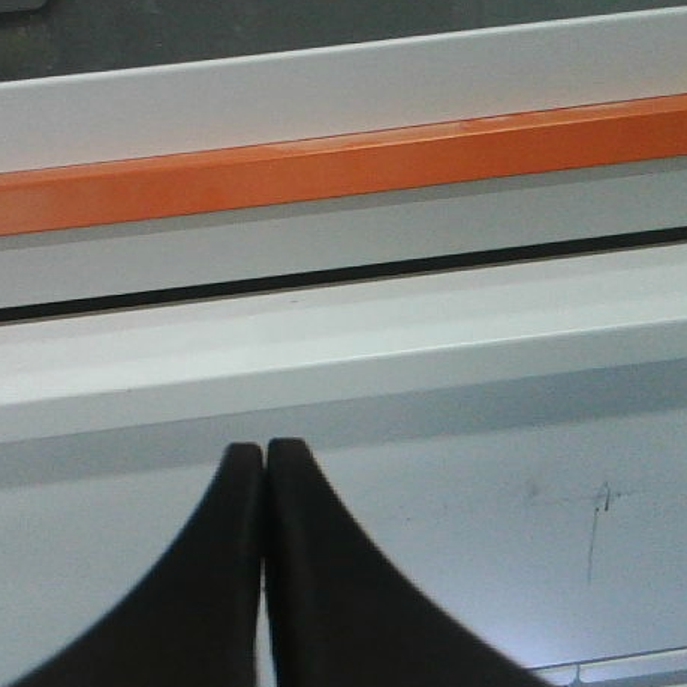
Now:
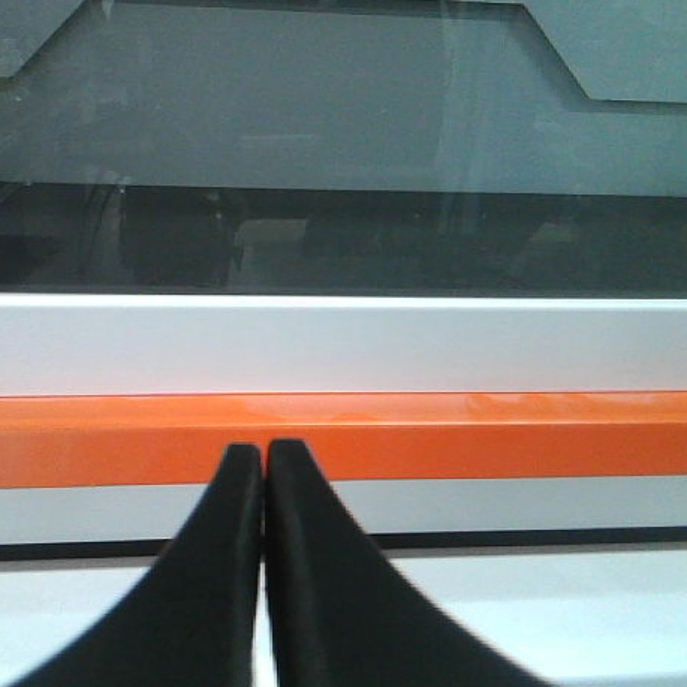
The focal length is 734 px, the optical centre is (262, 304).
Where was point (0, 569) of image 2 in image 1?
[96, 314]
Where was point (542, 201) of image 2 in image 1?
hidden
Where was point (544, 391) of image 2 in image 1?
[529, 111]
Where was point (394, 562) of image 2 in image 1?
[417, 281]
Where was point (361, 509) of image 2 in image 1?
[383, 237]
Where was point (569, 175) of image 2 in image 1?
hidden
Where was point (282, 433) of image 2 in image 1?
[304, 160]
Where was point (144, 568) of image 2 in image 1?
[209, 301]
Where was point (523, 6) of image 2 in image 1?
out of view
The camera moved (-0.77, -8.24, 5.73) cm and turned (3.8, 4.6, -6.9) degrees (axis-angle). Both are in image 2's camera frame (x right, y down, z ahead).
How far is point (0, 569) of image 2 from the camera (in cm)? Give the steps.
In image 1: (96, 314)
Lens distortion: small
With the camera's turn undone = (96, 314) rotated by (-3.8, -4.6, 6.9) degrees = (29, 339)
Shift in y = 339 - 569 = -230 px
Pixels from centre = 339 - 304 = 35 px
Depth = (focal length * move down - pixels from centre * move ahead) / shift = (734 * (-8.24) - 35 * 5.73) / (-230) = (-6048.16 - 200.55) / (-230) = -6248.71 / (-230) = 27.2 cm
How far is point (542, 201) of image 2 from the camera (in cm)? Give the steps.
In image 1: hidden, so can't triangulate
Estimated depth: about 98.4 cm
